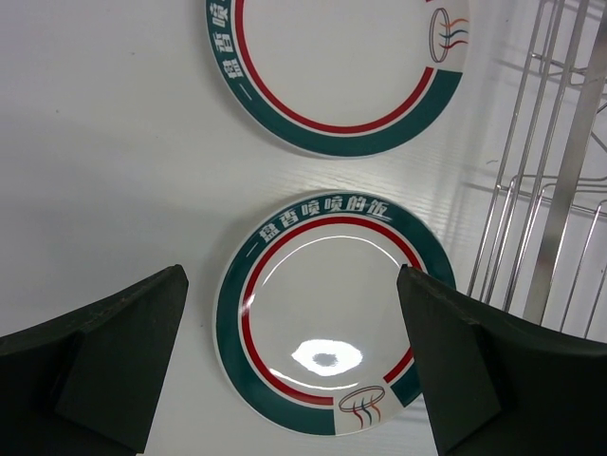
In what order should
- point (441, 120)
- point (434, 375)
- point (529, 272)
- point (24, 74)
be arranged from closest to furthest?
point (434, 375), point (24, 74), point (441, 120), point (529, 272)

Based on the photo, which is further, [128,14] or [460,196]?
[460,196]

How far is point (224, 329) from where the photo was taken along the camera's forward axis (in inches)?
10.92

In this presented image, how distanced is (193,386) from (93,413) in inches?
9.05

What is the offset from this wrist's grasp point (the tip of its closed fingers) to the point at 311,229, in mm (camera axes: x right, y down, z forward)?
(10, -18, 138)

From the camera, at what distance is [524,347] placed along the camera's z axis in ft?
0.216

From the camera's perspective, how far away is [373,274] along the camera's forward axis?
1.004 ft

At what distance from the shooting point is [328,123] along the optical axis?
28.2 cm

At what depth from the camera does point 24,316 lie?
0.867 ft

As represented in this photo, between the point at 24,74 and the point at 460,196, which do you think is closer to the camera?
the point at 24,74

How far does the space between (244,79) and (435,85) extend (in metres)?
0.148

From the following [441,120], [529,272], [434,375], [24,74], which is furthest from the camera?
[529,272]

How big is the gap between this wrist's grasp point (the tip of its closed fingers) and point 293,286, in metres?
0.149

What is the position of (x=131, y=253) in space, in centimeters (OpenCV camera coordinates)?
(-13.0, 1.8, 27.4)

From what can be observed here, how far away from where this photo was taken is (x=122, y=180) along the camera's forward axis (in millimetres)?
268

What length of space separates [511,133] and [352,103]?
148 millimetres

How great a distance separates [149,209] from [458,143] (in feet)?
0.835

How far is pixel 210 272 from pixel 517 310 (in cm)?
27.9

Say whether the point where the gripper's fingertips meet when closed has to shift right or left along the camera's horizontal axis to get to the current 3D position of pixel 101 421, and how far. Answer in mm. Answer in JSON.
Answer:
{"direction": "left", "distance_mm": 42}

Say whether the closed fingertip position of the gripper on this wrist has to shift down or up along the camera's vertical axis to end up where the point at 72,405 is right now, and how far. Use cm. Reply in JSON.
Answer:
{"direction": "down", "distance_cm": 1.8}

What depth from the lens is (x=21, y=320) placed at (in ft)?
0.867

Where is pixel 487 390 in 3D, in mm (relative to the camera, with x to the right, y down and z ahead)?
(37, 33, 76)

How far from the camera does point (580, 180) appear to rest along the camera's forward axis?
13.38 inches

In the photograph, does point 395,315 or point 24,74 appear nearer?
point 24,74

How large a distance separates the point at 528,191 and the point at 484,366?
30.9 cm

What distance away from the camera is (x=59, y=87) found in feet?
0.833

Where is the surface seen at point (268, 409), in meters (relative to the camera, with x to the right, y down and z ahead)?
(-0.030, 0.141, 0.288)
